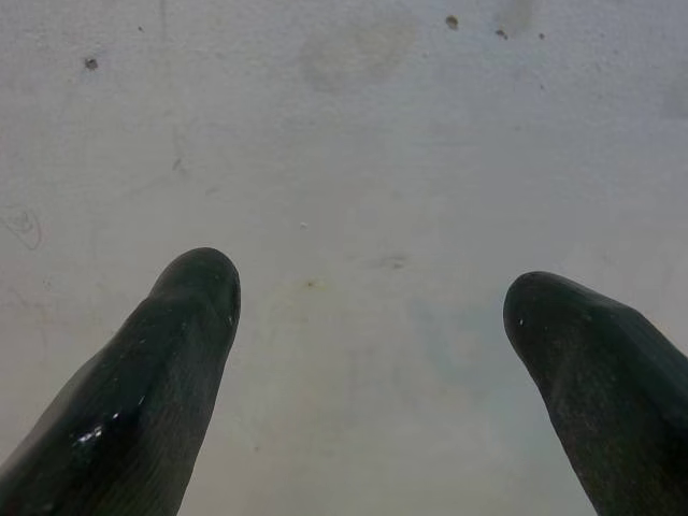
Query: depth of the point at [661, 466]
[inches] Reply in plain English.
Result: Roughly 2.3 in.
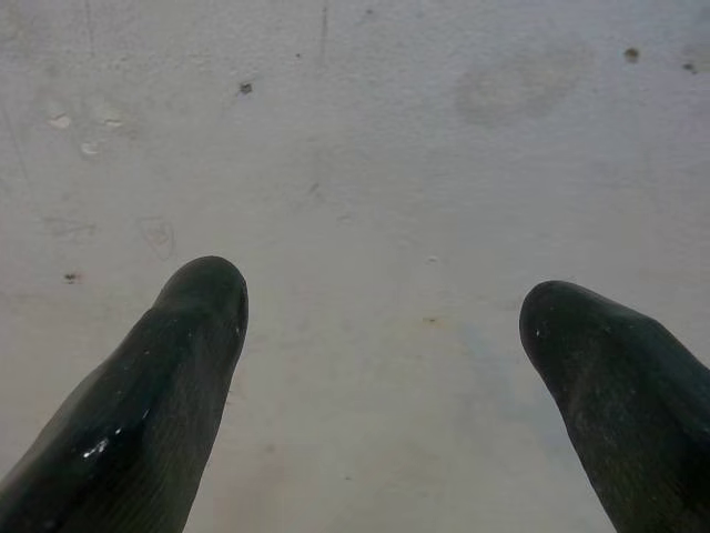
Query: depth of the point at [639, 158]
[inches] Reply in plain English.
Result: Roughly 11.5 in.
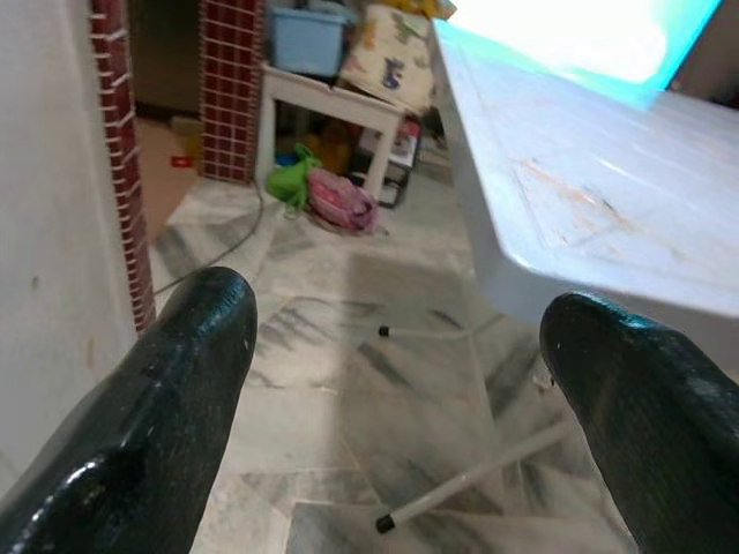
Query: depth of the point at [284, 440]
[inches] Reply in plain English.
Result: Roughly 36.8 in.
